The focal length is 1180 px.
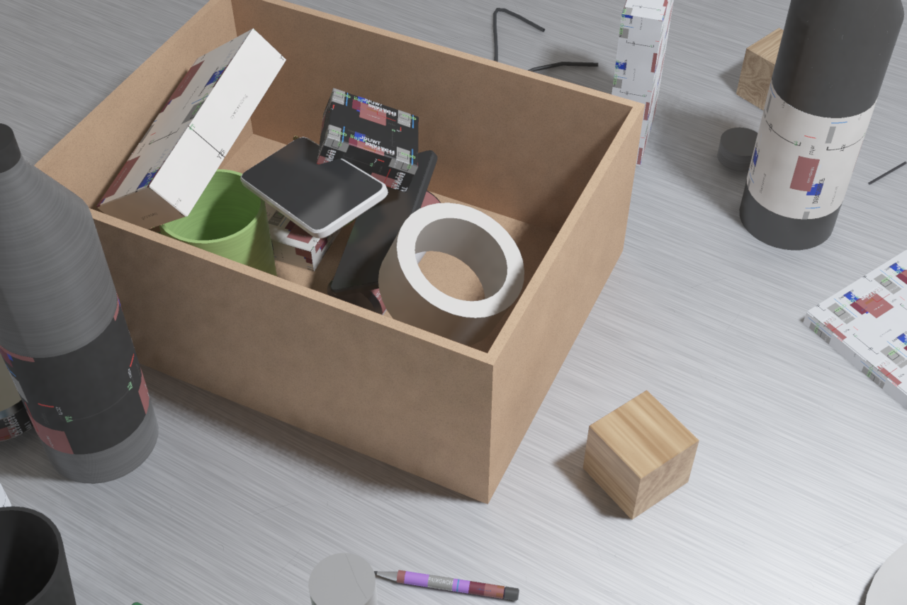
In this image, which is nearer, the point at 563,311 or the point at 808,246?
the point at 563,311

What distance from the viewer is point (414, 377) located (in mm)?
827

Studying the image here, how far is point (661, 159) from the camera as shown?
1.168m

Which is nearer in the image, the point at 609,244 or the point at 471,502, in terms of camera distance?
the point at 471,502

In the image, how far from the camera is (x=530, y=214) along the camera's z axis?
3.586 feet

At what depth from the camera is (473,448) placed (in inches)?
33.76

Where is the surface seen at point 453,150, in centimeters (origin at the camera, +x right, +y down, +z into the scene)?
(0.0, -13.9, 108.0)

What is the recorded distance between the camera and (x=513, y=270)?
0.916 m

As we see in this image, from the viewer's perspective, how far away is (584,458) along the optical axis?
0.913 metres

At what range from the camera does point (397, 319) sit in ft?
2.979

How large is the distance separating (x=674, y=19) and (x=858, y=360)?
507 mm

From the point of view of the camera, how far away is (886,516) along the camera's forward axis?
2.939ft

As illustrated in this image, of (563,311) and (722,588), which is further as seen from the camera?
(563,311)

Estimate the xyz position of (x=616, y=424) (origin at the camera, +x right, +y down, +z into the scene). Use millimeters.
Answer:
(122, 91, 882)

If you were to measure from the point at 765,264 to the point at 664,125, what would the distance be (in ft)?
0.679

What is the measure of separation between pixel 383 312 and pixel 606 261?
20.0 centimetres

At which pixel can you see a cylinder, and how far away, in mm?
(737,148), 1147 mm

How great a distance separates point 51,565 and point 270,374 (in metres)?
0.209
